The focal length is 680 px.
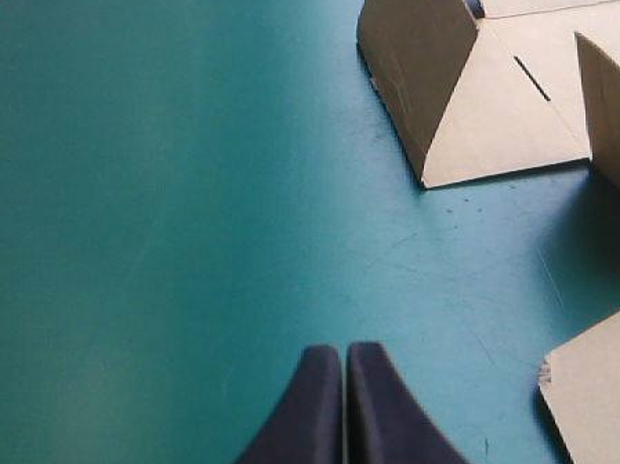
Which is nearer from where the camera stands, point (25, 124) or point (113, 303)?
point (113, 303)

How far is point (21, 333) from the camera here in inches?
13.49

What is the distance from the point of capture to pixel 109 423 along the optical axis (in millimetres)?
304

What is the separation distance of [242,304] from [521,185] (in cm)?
17.3

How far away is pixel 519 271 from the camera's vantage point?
0.34 m

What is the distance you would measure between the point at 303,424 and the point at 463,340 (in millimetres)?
240

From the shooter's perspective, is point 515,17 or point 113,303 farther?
point 515,17

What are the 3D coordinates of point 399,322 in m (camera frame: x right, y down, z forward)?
(0.043, 0.043, 0.326)

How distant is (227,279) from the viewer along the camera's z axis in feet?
1.16

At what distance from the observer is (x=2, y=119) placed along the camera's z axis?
0.47 m

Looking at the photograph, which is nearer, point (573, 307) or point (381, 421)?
point (381, 421)

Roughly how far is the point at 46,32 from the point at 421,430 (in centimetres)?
55.1

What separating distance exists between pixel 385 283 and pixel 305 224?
0.06 meters

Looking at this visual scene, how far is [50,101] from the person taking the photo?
0.48 metres

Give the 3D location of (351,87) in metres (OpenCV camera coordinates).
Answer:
(0.029, -0.100, 0.469)

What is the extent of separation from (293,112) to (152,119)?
0.310ft

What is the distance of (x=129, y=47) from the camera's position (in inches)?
20.86

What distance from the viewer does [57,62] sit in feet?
1.71

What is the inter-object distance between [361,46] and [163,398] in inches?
11.99

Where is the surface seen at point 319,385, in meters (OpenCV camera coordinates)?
(0.001, 0.022, 0.099)

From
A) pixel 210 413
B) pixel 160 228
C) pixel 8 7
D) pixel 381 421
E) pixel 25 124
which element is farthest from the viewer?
pixel 8 7

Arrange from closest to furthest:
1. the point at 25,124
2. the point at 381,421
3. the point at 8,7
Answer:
the point at 381,421 → the point at 25,124 → the point at 8,7

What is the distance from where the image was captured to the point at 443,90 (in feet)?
1.25
